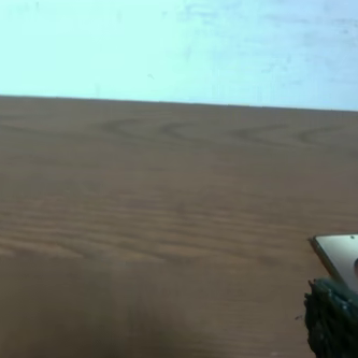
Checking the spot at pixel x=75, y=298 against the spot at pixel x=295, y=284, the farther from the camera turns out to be the spot at pixel x=295, y=284.
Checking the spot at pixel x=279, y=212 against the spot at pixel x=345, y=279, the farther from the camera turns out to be the spot at pixel x=279, y=212.
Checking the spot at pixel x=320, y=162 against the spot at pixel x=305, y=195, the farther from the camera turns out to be the spot at pixel x=320, y=162.
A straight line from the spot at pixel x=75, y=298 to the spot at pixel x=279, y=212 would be 232 millimeters long.
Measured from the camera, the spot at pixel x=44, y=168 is 402 millimeters away.
